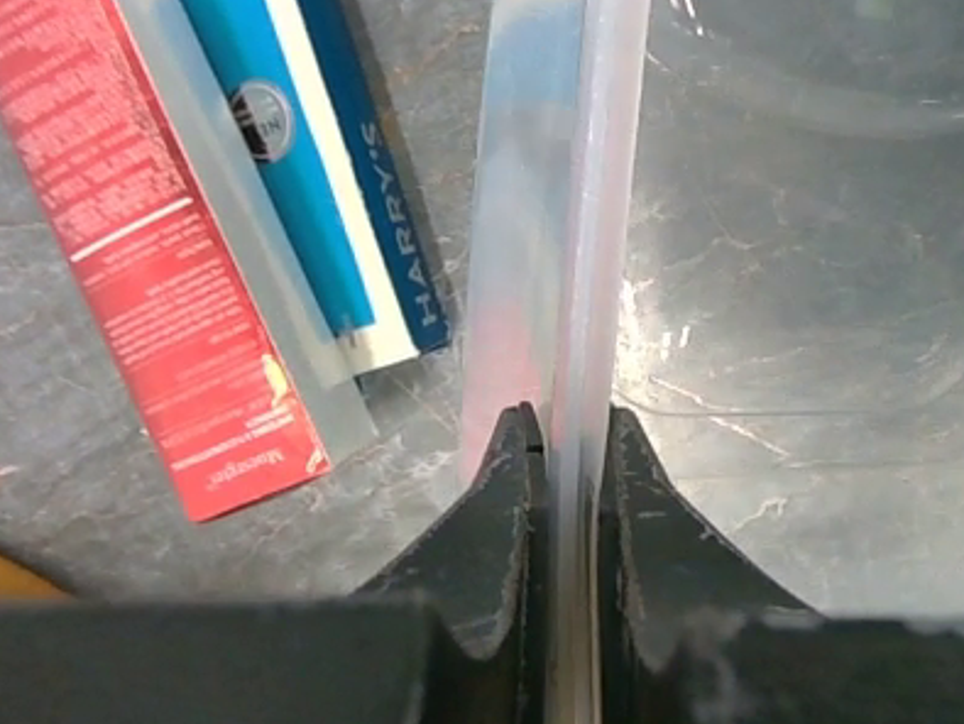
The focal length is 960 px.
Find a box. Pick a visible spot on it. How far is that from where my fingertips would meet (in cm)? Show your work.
Where the fingertips would meet: pixel (581, 435), depth ≈ 14.9 cm
Box: pixel (99, 79), depth ≈ 28.8 cm
Ahead = object depth - fingertip depth = 28.8 - 14.9 = 13.9 cm
Right of the fingertips ≈ -14.8 cm
Down from the fingertips ≈ -8.9 cm
Straight-line distance = sqrt(ahead^2 + right^2 + down^2) = sqrt(13.9^2 + (-14.8)^2 + (-8.9)^2) = 22.2 cm
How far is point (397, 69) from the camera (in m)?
0.345
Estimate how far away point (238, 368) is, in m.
0.295
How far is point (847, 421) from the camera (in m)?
0.335
